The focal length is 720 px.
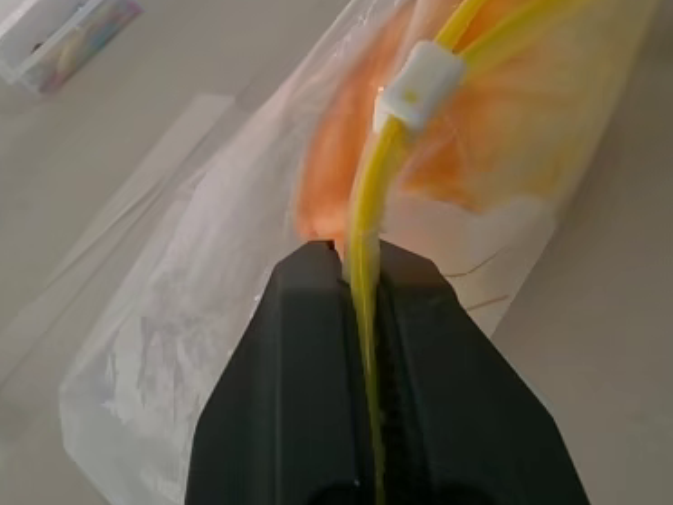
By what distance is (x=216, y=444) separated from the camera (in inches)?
2.56

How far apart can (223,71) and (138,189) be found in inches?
3.07

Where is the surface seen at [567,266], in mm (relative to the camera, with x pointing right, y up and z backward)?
(54, -3, -173)

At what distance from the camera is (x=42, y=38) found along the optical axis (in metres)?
0.50

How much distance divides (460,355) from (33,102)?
478 millimetres

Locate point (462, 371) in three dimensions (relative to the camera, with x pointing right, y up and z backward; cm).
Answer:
(1.2, -1.1, -7.0)

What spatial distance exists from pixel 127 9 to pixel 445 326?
46.3cm

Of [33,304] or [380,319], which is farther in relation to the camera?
[33,304]

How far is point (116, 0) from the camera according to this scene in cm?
45.7

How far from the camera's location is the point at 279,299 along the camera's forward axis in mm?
76

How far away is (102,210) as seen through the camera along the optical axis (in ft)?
1.06

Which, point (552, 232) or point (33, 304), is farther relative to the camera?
point (33, 304)

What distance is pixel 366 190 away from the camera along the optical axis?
0.276ft

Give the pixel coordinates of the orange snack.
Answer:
(494,109)

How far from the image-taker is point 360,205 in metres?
0.08

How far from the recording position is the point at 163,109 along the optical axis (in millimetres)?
358
